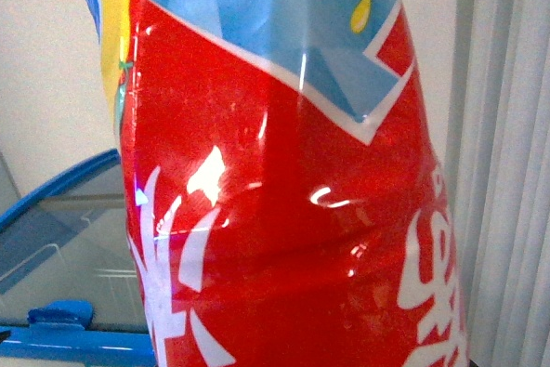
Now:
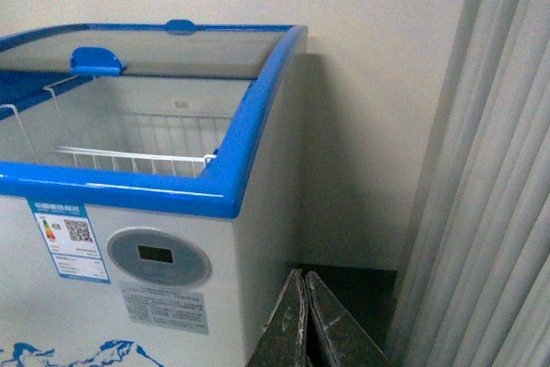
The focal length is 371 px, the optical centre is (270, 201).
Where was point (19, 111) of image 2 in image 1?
[62, 248]
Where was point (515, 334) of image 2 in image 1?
out of view
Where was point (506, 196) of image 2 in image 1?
[514, 304]
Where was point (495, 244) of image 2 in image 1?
[513, 348]
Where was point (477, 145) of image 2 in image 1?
[480, 247]
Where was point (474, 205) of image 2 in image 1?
[487, 305]
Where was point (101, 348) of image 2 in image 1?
out of view
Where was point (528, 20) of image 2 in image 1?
[501, 151]
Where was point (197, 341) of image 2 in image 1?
out of view
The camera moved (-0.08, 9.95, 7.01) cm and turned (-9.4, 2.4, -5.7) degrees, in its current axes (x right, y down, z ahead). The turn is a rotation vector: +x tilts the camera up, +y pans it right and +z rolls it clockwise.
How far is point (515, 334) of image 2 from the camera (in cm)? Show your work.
In image 1: out of view, so can't triangulate
Depth ≈ 49.0 cm
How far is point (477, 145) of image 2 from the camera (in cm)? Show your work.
In image 1: (480, 247)
Lens distortion: small
With the camera's turn undone = (480, 247) rotated by (9.4, -2.4, 5.7) degrees = (455, 205)
Disparity in y = 205 − 145 = 60 px
Pixels from centre = 205 − 201 = 4 px
Depth = (focal length × move down − pixels from centre × move ahead) / disparity = (371 × 9.95 − 4 × 7.01) / 60 = (3691.45 − 28.04) / 60 = 3663.41 / 60 = 61.1 cm
